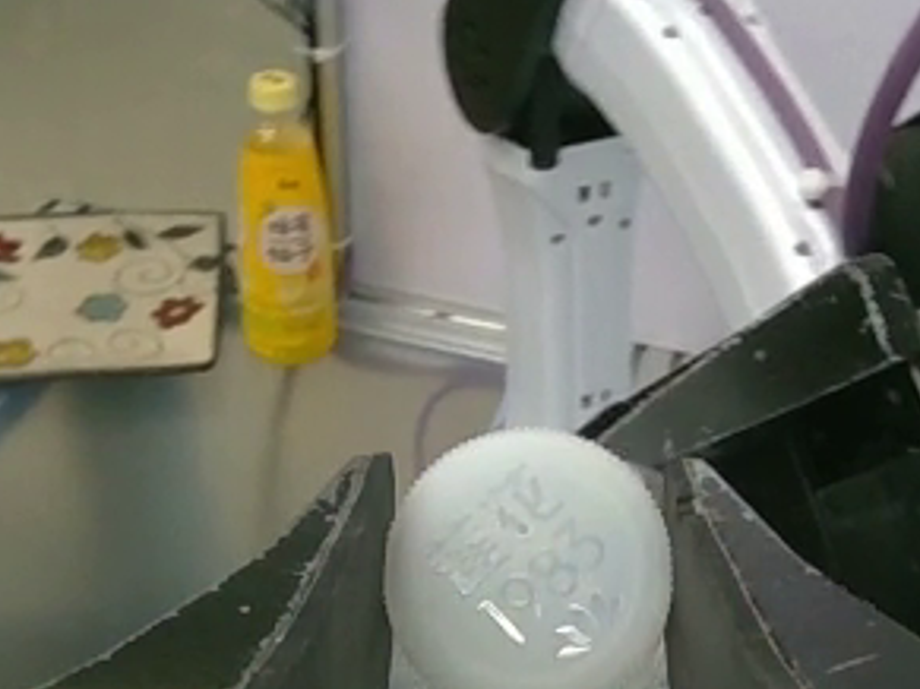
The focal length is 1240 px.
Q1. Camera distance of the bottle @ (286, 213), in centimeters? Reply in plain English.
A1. The bottle @ (286, 213) sits 83.9 cm from the camera.

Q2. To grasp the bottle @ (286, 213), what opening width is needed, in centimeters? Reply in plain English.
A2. The span of the bottle @ (286, 213) from edge to edge is 5.8 cm.

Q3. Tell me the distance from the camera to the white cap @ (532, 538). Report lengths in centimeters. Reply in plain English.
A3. In camera coordinates, the white cap @ (532, 538) has a depth of 13.3 cm.

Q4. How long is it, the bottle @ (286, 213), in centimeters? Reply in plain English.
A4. In the real world, the longest dimension of the bottle @ (286, 213) is about 21.4 cm.

